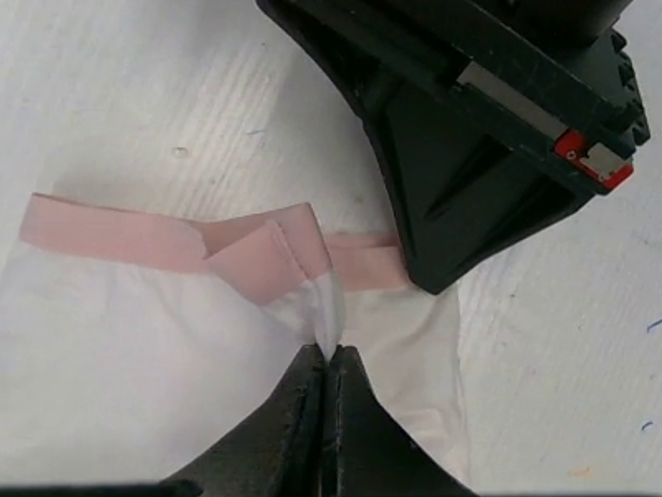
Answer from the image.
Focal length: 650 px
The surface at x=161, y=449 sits 22.9 cm from the camera.
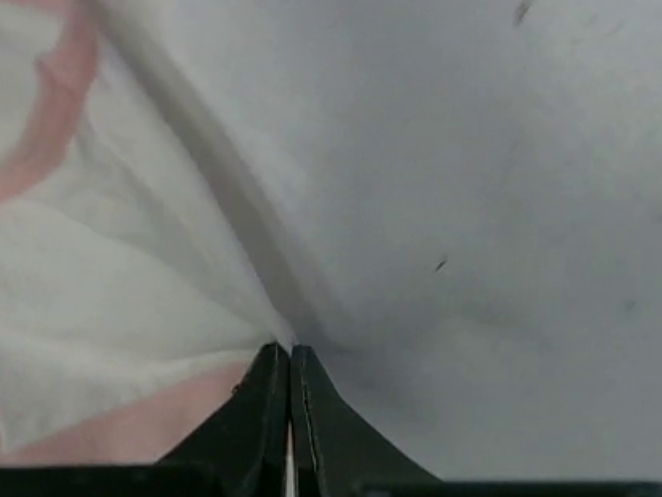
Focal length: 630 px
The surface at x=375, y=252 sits 14.3 cm from the camera.
